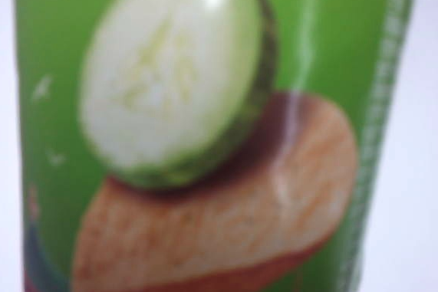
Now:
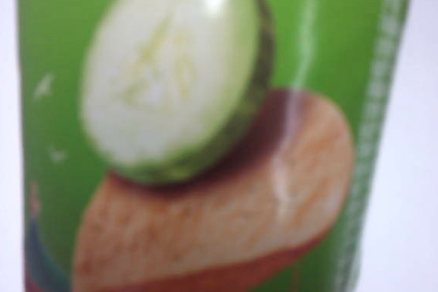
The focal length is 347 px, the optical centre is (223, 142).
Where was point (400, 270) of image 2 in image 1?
[420, 228]
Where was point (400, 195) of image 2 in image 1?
[425, 152]
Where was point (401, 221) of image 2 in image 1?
[424, 179]
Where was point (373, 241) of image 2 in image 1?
[395, 198]
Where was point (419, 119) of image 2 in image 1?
out of view
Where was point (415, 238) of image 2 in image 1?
[437, 196]
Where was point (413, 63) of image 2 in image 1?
out of view
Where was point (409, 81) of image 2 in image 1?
out of view
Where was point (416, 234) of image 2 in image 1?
out of view
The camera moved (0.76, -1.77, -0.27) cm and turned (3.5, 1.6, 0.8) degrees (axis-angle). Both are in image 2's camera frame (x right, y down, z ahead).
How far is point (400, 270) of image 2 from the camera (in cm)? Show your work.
Match in image 1: (420, 228)
Lens distortion: small
With the camera's turn undone = (420, 228) rotated by (-3.5, -1.6, -0.8) degrees = (412, 247)
Disparity in y = 247 − 270 = -23 px
Pixels from centre = 247 − 142 = 105 px
Depth = (focal length × move down − pixels from centre × move ahead) / disparity = (347 × (-1.77) − 105 × (-0.27)) / (-23) = (-614.19 − (-28.35)) / (-23) = -585.84 / (-23) = 25.5 cm
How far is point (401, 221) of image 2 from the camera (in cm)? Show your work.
Match in image 1: (424, 179)
Lens distortion: small
With the camera's turn undone = (424, 179) rotated by (-3.5, -1.6, -0.8) degrees = (413, 197)
Disparity in y = 197 − 221 = -24 px
Pixels from centre = 197 − 142 = 55 px
Depth = (focal length × move down − pixels from centre × move ahead) / disparity = (347 × (-1.77) − 55 × (-0.27)) / (-24) = (-614.19 − (-14.85)) / (-24) = -599.34 / (-24) = 25.0 cm
